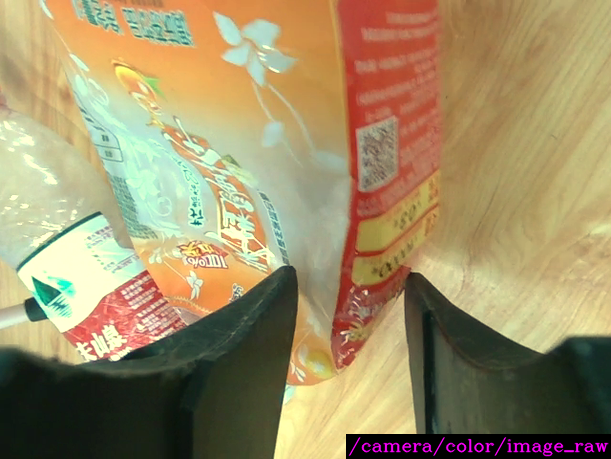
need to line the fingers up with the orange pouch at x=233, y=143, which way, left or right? Left
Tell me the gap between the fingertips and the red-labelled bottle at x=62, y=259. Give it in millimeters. Roughly 150 millimetres
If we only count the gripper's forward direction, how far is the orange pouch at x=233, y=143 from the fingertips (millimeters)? Roughly 8 millimetres
